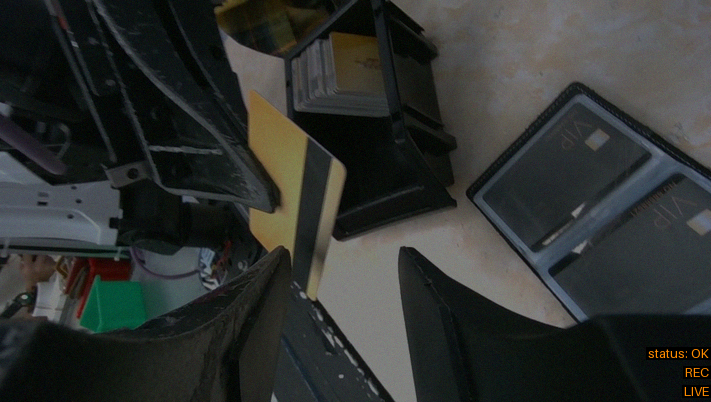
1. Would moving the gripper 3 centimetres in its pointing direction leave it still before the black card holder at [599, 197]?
Yes
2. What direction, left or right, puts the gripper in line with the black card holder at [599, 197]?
Right
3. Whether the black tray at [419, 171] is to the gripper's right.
Yes
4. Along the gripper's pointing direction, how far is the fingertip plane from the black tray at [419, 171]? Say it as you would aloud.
Nine centimetres
